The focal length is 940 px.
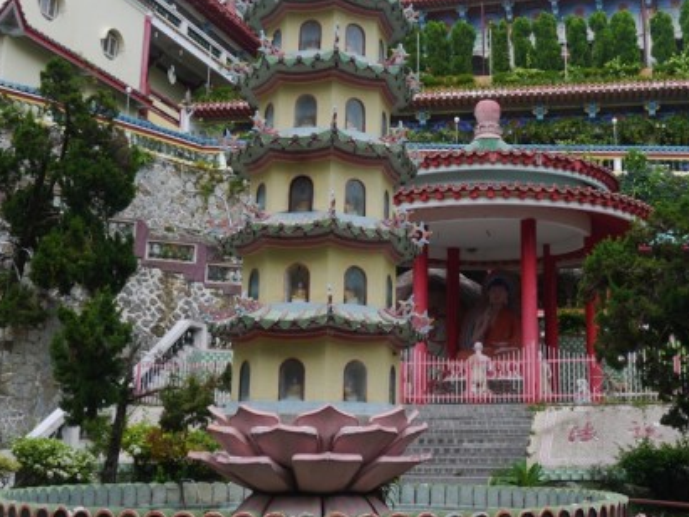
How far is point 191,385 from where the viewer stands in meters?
15.6

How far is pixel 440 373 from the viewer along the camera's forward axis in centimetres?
2010

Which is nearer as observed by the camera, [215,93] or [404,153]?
[404,153]

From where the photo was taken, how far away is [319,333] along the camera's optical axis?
1051 centimetres

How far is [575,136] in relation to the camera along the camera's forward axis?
3967 centimetres

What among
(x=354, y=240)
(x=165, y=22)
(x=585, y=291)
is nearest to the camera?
(x=354, y=240)

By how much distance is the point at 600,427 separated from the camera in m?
16.9

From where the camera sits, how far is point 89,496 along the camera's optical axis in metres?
11.3

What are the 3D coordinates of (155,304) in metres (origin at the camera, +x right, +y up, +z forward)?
(-4.63, -1.13, 23.84)

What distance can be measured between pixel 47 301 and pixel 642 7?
125ft

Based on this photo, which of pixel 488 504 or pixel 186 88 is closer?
pixel 488 504

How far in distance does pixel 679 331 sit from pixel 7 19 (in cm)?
2404

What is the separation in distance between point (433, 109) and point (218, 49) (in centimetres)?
1020

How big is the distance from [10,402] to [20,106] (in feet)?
33.4

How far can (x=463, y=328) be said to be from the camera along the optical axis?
27.7 meters

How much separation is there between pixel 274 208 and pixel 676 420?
7.41 m

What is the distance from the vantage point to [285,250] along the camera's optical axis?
36.2ft

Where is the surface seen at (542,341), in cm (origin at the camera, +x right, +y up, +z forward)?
(527, -222, 2485)

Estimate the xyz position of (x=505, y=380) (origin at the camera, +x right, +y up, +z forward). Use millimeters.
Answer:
(3303, -2497, 19224)

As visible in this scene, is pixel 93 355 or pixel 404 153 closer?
pixel 404 153

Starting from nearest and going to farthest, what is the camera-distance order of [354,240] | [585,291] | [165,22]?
1. [354,240]
2. [585,291]
3. [165,22]

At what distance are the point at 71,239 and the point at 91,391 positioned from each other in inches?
177

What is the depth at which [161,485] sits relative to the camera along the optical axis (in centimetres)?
1213
